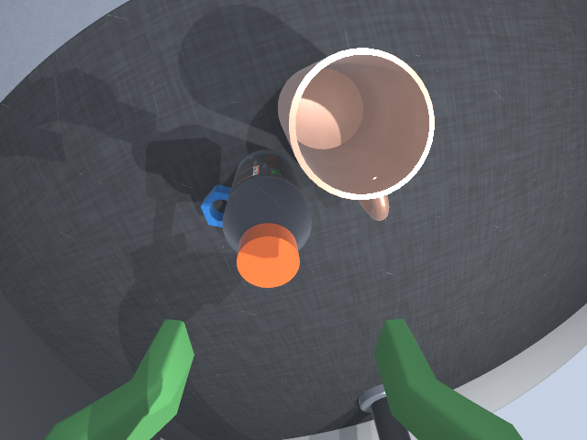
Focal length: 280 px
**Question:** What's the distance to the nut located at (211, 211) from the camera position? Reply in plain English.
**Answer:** It's about 237 mm away.

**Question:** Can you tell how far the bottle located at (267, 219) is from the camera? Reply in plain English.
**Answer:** It's roughly 139 mm from the lens.

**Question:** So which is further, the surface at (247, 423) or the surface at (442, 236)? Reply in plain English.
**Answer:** The surface at (247, 423) sits farther back.

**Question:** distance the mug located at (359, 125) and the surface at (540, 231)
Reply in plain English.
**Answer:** It comes to 349 mm.

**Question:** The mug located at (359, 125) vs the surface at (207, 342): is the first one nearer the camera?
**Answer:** Yes.

